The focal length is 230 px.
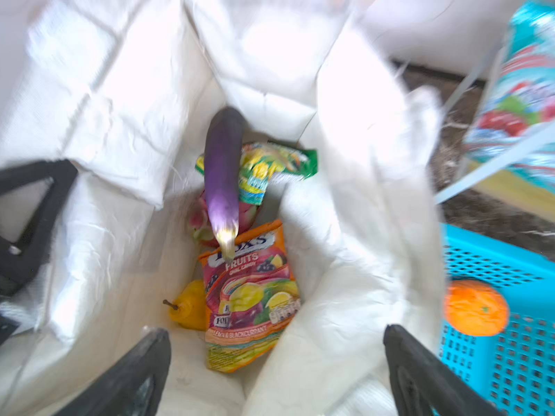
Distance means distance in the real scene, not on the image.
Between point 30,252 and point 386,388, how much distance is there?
238 mm

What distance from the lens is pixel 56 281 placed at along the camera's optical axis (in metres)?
0.160

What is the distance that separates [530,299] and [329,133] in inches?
12.78

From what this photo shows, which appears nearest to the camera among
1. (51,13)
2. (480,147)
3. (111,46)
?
(51,13)

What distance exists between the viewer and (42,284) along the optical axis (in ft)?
0.507

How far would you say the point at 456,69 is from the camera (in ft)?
1.435

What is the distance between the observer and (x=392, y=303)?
0.573ft

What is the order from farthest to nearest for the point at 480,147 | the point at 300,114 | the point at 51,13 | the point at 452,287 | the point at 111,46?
the point at 452,287 → the point at 300,114 → the point at 480,147 → the point at 111,46 → the point at 51,13

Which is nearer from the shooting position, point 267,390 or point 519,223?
point 267,390

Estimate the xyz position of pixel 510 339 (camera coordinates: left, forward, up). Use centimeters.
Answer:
(-30.0, 29.9, -15.8)

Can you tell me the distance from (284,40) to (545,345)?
1.334 feet

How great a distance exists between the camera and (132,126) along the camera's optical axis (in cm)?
19.0

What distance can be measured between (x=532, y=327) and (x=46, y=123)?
0.513 metres

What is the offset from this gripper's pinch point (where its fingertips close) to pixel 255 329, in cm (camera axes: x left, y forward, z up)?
(2.2, 15.5, -7.2)

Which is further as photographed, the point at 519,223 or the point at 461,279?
the point at 519,223

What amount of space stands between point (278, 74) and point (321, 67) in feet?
0.122

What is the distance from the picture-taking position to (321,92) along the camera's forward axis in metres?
0.188

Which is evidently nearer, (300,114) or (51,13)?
(51,13)

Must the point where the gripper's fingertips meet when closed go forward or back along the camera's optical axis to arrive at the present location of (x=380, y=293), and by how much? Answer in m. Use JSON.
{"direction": "forward", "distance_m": 0.091}

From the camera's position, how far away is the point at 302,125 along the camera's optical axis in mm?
313

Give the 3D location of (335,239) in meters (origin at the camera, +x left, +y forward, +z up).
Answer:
(-0.073, 0.288, -0.036)

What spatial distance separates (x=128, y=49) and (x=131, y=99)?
3.3 cm

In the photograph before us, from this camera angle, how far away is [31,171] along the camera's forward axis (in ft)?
0.503

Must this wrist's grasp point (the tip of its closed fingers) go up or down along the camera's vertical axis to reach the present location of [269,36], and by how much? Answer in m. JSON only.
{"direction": "up", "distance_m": 0.160}

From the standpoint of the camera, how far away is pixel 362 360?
6.06 inches

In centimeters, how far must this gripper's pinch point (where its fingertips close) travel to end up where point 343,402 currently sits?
7.9

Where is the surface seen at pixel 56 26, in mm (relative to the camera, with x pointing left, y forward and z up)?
(125, 131, 97)
